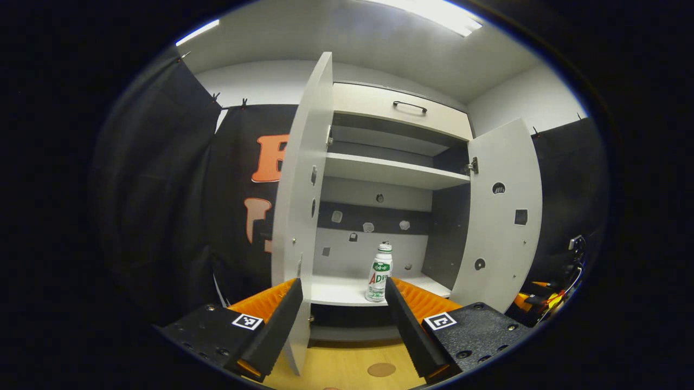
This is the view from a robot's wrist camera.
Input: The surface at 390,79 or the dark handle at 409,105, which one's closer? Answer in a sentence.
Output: The dark handle at 409,105 sits closer.
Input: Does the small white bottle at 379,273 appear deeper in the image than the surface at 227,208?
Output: no
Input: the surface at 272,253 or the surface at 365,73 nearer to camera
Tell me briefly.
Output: The surface at 272,253, by the look of it.
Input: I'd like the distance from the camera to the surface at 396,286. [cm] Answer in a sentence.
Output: The camera is 12.4 centimeters from the surface at 396,286.
